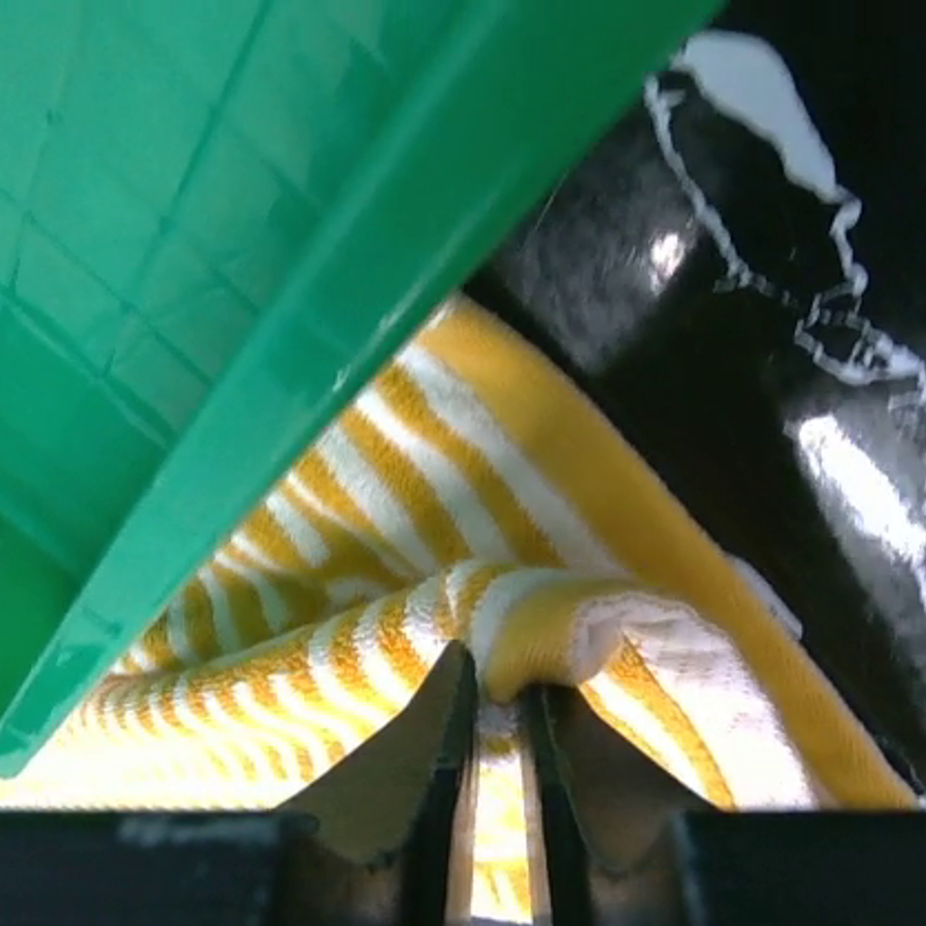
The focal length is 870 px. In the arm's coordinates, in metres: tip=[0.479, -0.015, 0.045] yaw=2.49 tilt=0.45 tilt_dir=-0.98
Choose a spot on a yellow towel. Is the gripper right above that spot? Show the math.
Yellow towel: at (471, 509)
Where the gripper would land: (559, 554)
Error right in the image ≈ -0.020 m
Error up in the image ≈ 0.005 m
Image right, in the arm's axes = (cos(yaw), sin(yaw)) = (cos(2.49), sin(2.49)) = (-0.795, 0.606)
Image up, in the arm's axes = (-sin(yaw), cos(yaw)) = (-0.606, -0.795)
Move = error right × image right + error up × image up = -0.020 × (-0.795, 0.606) + 0.005 × (-0.606, -0.795) = (0.013, -0.016) m
New position = tip + move = (0.479, -0.015) + (0.013, -0.016) = (0.492, -0.031) m
Length of the move = √(0.013² + (-0.016)²) = 0.021 m
Lined up (within 0.02 m)? 0.021 ≥ 0.02, so no
